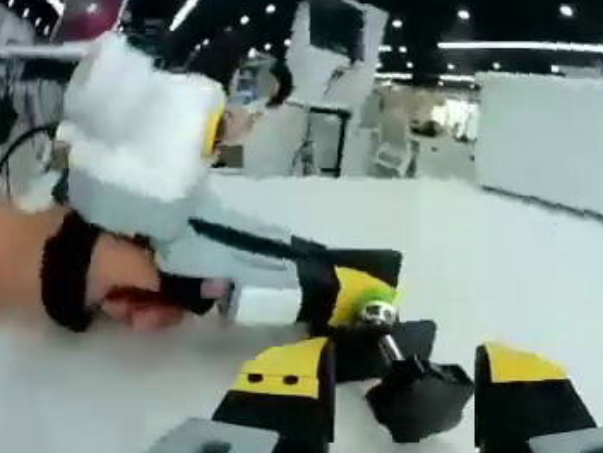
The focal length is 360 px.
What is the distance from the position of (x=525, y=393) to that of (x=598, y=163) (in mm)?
671

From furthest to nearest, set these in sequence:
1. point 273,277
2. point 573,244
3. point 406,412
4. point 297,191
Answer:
point 297,191 → point 573,244 → point 273,277 → point 406,412

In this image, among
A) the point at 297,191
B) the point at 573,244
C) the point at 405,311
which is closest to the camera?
the point at 405,311

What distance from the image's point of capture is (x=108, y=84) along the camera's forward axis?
124 millimetres

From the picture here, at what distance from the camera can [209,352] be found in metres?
0.183

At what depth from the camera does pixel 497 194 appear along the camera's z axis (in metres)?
0.704

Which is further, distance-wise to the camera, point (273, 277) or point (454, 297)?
point (454, 297)

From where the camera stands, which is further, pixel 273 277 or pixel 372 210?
pixel 372 210

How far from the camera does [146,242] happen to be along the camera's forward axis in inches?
6.12

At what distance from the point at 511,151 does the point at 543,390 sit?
0.753m

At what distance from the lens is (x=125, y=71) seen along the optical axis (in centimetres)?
12.5

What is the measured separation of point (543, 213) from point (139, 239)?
65.3 centimetres

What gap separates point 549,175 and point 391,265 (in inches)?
24.41

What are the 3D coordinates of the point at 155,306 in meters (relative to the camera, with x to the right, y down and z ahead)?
(-0.081, 0.044, 0.182)

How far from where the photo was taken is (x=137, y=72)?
0.419 ft

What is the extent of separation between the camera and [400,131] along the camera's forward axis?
3080 millimetres

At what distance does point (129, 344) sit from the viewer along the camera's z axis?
176 millimetres

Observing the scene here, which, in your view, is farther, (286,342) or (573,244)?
(573,244)

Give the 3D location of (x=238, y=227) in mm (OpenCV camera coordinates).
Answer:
(-34, 1, 196)

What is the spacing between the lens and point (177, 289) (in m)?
0.162

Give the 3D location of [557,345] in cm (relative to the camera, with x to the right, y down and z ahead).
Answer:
(15.3, 8.4, 17.9)

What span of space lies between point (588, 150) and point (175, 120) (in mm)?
699

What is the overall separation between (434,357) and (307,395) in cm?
12.7
